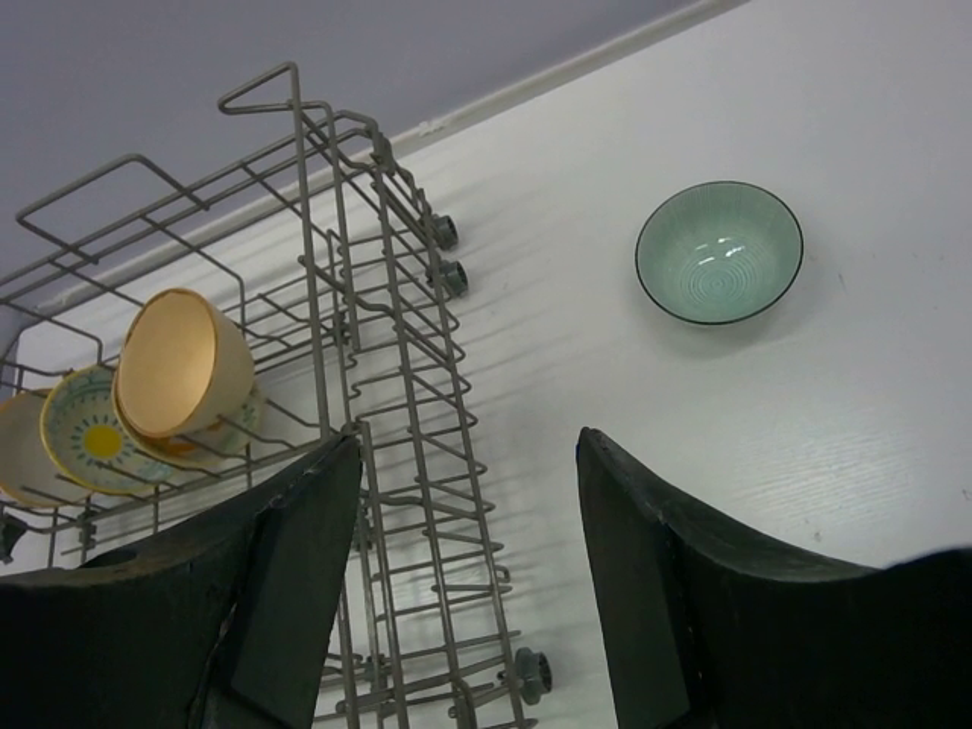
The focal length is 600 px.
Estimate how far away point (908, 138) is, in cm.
45.1
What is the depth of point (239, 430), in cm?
50.7
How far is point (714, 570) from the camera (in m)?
0.066
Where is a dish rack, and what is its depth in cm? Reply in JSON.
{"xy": [430, 653], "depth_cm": 43.9}
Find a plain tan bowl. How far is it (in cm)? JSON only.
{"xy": [187, 360], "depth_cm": 46.3}
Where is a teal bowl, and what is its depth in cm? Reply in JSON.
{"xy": [720, 249], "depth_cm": 46.4}
